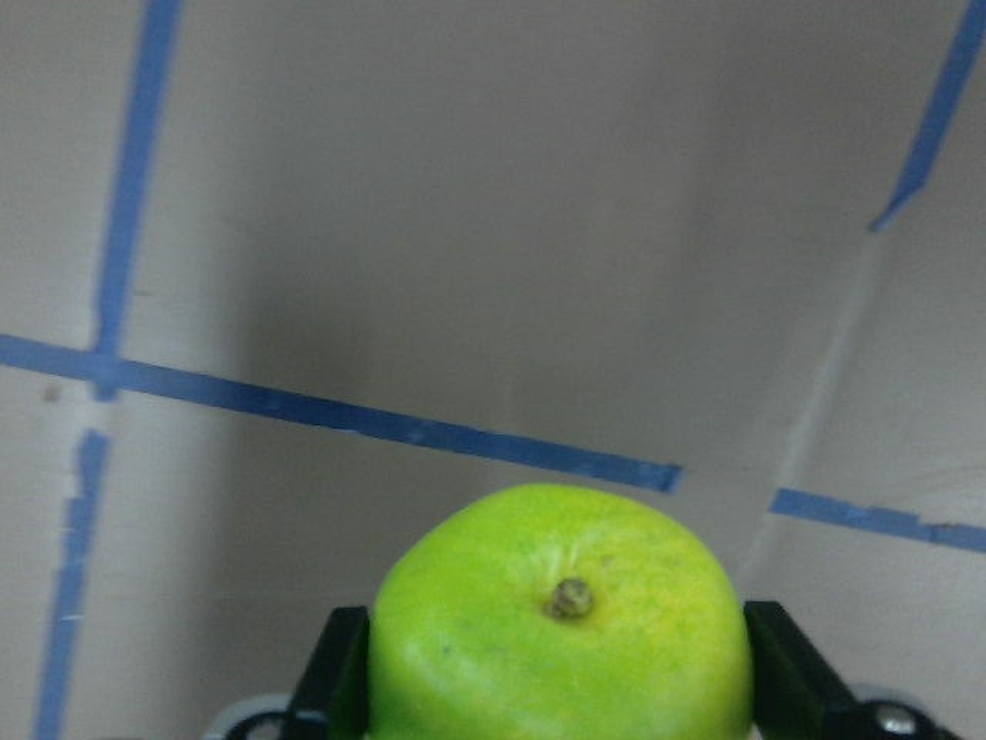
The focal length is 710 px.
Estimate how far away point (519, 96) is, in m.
0.219
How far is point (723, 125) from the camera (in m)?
0.226
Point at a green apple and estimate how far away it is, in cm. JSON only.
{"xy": [556, 612], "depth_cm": 13.3}
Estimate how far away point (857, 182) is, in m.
0.234
